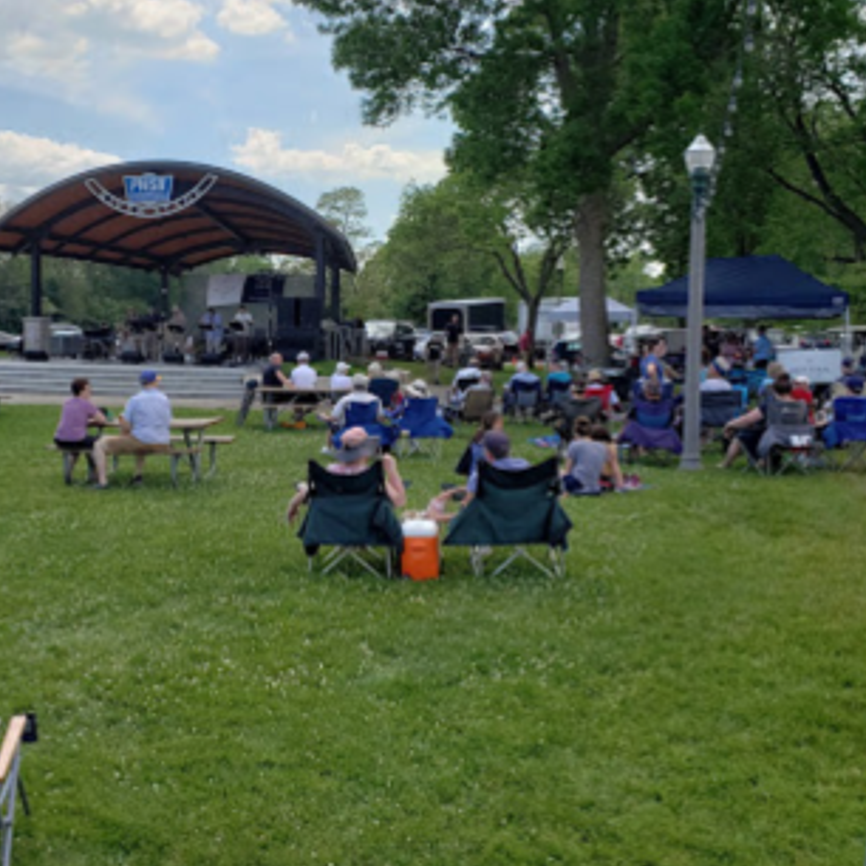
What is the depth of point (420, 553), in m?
6.688
